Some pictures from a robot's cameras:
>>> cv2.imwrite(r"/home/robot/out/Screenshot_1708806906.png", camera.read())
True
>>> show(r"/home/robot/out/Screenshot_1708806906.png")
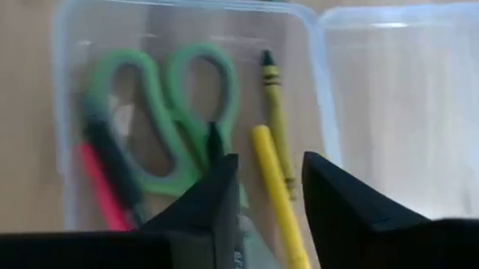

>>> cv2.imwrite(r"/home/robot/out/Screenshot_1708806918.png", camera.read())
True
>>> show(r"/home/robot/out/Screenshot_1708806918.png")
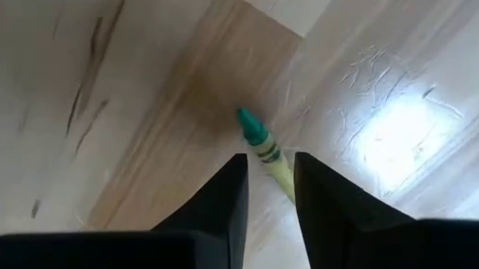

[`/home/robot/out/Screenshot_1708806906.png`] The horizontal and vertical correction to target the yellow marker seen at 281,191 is 1.0 centimetres to the right and 3.9 centimetres down.
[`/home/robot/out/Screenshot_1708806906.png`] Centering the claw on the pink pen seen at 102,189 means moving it 7.2 centimetres to the left and 2.4 centimetres down.
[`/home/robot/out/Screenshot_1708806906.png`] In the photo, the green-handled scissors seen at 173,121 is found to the left of the gripper.
